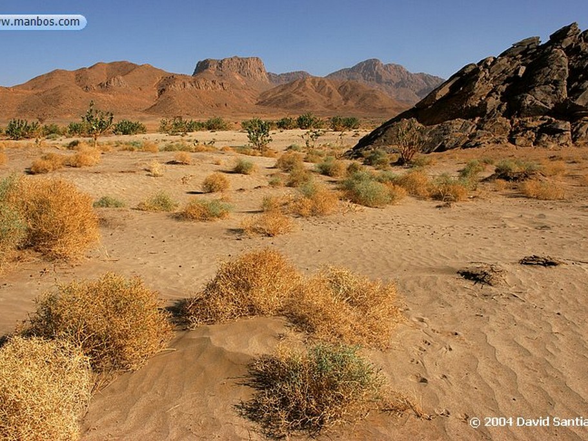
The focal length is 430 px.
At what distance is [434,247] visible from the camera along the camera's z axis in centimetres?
812

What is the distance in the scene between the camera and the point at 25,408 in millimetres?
2484

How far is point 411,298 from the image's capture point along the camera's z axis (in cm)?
546

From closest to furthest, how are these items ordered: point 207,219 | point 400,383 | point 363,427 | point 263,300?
point 363,427
point 400,383
point 263,300
point 207,219

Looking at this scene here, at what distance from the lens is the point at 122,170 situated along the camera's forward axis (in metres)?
15.4

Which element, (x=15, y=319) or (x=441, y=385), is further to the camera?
(x=15, y=319)

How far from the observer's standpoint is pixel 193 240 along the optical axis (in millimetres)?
8580

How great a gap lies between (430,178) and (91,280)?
45.7 feet

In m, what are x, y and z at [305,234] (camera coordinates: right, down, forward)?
(0.24, 0.28, 9.10)

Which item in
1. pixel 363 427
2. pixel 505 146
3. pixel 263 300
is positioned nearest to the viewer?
pixel 363 427

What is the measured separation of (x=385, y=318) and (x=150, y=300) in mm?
2242

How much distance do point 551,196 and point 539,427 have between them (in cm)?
1171

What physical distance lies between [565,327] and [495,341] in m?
0.93

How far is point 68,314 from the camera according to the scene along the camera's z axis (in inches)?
137

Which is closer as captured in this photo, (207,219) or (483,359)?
(483,359)

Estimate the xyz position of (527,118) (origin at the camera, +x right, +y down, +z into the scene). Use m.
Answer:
(14.34, -6.28, 26.92)

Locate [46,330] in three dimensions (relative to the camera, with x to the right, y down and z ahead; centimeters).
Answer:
(-204, 91, 356)

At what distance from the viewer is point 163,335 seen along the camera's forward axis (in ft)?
12.7

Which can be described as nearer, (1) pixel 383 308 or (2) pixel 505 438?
(2) pixel 505 438

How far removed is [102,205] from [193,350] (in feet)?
28.1

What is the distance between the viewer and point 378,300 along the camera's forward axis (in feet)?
14.6

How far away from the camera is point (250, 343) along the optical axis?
12.5 ft

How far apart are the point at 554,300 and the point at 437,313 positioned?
1.53m
